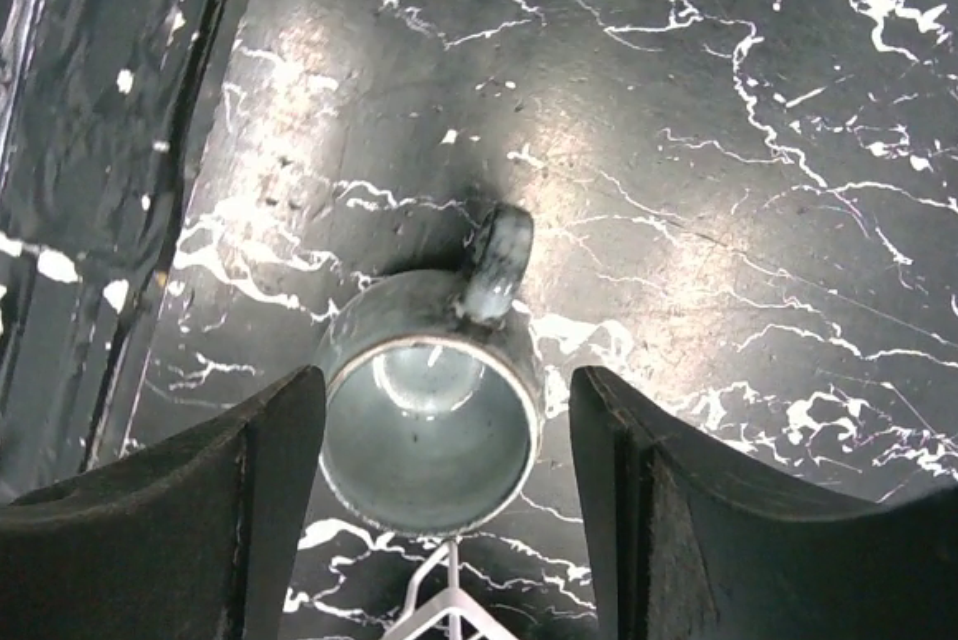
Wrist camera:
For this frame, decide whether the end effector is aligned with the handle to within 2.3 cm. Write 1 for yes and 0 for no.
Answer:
0
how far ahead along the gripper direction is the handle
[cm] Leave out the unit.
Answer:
7.4
